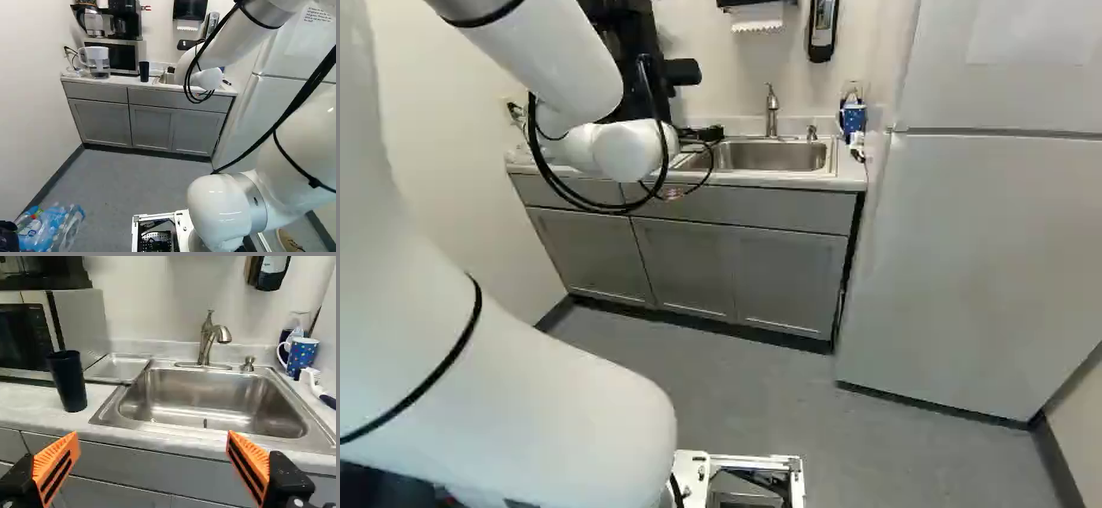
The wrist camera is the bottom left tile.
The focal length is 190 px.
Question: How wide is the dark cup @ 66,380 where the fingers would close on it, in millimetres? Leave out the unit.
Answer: 76

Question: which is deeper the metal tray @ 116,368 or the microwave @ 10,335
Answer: metal tray

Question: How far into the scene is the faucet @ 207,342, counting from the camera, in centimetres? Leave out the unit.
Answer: 77.7

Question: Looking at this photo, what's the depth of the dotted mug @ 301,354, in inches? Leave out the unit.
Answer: 27.5

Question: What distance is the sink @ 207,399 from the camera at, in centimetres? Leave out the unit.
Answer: 86.8

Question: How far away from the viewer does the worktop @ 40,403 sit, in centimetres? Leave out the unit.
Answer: 60.2

